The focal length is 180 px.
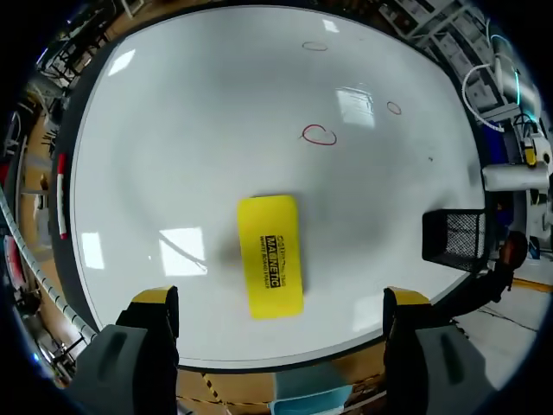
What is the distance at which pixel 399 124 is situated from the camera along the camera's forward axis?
201mm

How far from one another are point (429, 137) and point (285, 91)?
0.248m

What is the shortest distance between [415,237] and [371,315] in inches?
4.77

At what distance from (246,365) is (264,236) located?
0.180 m

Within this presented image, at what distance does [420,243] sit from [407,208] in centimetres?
6.0

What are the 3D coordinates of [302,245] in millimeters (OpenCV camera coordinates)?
(21, 34, 177)

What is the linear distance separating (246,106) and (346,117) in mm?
115

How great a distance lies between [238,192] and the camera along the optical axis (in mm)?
168

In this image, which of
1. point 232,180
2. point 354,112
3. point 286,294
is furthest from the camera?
point 354,112

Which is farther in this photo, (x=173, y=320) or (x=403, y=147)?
(x=403, y=147)

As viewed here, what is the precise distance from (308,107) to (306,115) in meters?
0.011

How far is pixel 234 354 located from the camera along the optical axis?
165 millimetres

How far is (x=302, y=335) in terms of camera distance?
17.7 cm

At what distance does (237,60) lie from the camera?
0.546 feet

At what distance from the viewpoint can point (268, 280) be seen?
0.472 feet

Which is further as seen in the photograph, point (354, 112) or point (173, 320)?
point (354, 112)

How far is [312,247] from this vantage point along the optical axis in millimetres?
178

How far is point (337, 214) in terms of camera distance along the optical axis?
182mm

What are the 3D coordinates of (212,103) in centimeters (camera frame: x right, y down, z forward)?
(-7.4, -11.8, 16.3)

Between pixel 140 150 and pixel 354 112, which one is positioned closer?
pixel 140 150

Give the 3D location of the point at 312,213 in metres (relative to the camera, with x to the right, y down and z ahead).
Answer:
(0.031, 0.002, 0.178)

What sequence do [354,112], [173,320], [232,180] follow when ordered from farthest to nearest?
1. [354,112]
2. [232,180]
3. [173,320]

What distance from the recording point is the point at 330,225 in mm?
181
